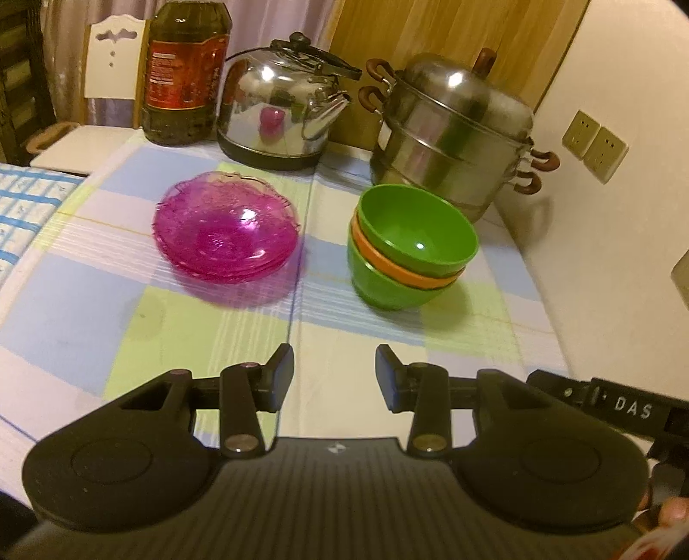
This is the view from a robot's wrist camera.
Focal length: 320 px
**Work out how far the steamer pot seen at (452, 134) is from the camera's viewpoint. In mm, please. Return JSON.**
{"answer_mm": 446}

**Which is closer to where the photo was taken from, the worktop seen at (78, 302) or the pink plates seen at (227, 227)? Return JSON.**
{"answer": "worktop"}

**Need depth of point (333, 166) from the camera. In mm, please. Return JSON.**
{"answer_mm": 634}

